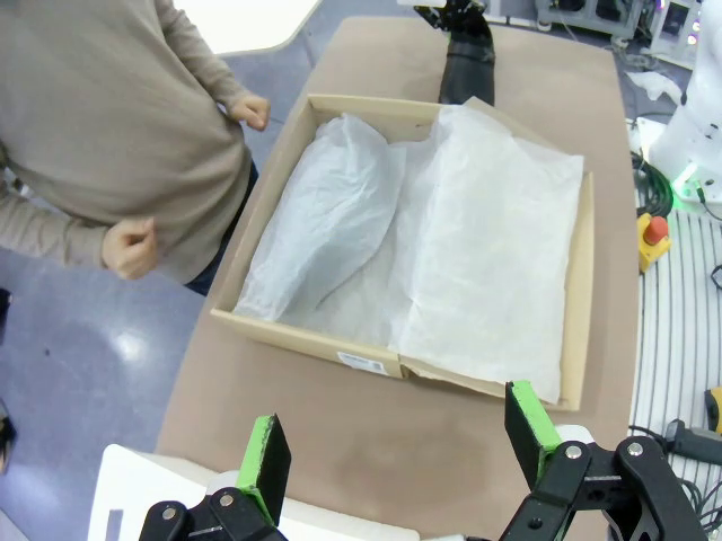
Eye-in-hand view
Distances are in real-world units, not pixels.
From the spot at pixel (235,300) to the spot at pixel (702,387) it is 76.1cm.
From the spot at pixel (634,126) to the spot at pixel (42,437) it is 270.6cm.
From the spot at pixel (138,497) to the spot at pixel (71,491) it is 176.6cm.
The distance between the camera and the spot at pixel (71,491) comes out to 144.8cm.
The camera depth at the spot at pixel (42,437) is 156.9cm.
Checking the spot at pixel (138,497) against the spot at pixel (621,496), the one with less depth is the spot at pixel (621,496).
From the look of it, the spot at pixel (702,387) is 51.8cm from the camera.
